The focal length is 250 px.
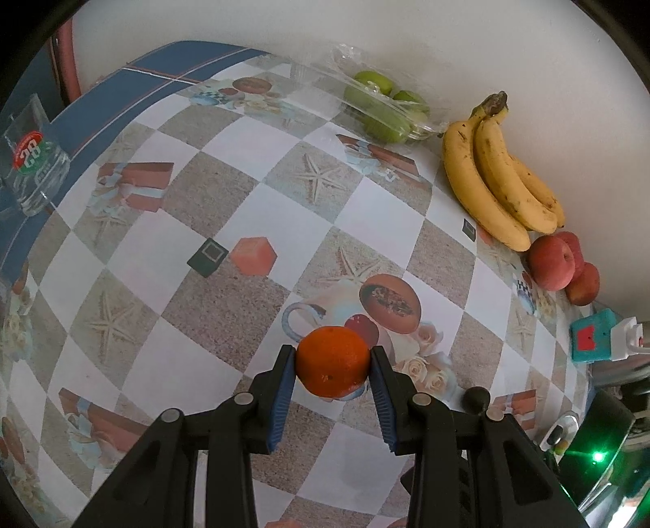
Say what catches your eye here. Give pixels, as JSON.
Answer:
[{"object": "clear bag", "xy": [382, 108]}, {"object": "glass", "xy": [33, 159]}]

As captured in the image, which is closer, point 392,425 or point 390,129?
point 392,425

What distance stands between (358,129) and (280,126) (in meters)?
0.09

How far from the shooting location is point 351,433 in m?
0.14

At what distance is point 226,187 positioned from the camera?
0.555ft

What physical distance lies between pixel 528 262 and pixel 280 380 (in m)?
0.34

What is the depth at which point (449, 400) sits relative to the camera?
0.17m

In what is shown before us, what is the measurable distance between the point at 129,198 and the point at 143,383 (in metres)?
0.14

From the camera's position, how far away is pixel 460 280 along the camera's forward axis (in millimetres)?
203

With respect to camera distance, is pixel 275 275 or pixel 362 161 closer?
pixel 275 275

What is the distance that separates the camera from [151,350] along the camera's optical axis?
0.411ft

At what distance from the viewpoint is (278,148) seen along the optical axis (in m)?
0.19

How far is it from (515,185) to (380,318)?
0.672 feet

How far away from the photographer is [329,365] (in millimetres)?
105

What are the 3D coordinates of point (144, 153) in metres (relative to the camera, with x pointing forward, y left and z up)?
(0.156, 0.169, 0.121)

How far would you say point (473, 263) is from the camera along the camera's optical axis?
8.45 inches

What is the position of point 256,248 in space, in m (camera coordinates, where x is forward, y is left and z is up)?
(0.164, 0.050, 0.026)

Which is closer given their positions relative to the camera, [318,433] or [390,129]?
[318,433]
